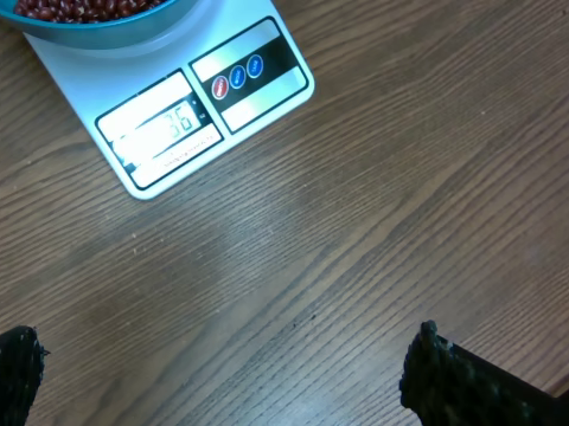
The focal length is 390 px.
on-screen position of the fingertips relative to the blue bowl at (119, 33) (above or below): below
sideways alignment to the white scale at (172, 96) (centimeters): 3.8 to the left
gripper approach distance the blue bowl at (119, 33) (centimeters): 15.1
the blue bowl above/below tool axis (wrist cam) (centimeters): 6.9 up
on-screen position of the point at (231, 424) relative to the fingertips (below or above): below
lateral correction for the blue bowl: left
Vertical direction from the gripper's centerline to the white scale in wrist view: up
